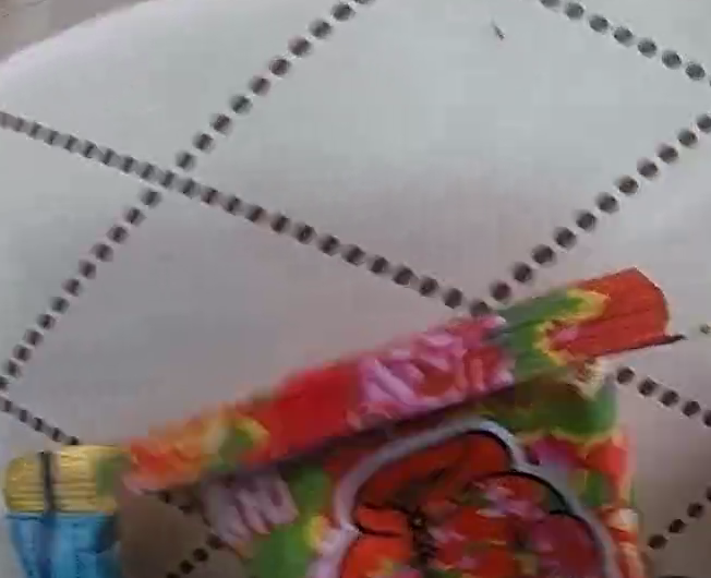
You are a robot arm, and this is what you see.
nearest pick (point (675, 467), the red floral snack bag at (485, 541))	red floral snack bag at (485, 541)
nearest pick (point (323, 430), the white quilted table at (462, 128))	point (323, 430)
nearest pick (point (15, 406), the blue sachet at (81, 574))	blue sachet at (81, 574)
